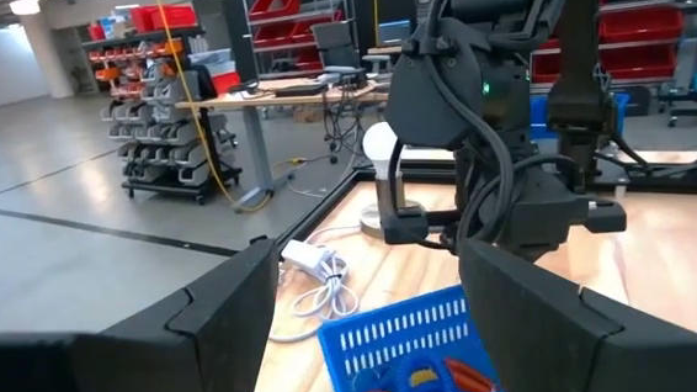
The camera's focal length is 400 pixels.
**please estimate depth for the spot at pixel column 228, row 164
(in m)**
3.24

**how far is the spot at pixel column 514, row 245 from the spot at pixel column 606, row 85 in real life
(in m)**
0.42

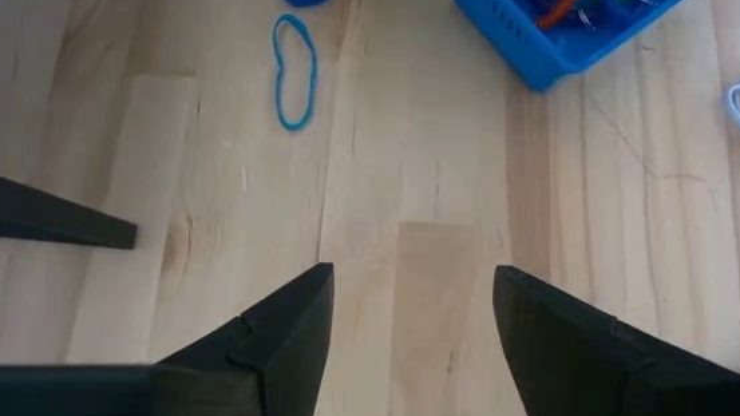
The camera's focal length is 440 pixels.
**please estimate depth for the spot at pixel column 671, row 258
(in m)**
0.26

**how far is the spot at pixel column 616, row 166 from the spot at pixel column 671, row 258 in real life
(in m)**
0.06

